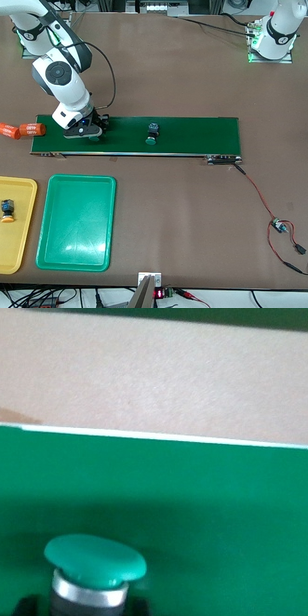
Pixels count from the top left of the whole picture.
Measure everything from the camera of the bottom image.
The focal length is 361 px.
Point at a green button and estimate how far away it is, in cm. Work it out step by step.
Location: (92, 571)
Opposite edges: (44, 550), (145, 575)
Span in pixels = sqrt((145 - 44)**2 + (575 - 550)**2) = 104 px
Actual span ~ 3.8 cm
Distance = focal length * actual span / span in pixels = 361 * 3.8 / 104 = 13.2 cm
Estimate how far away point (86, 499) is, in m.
0.15
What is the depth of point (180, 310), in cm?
20.9
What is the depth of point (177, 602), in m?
0.15
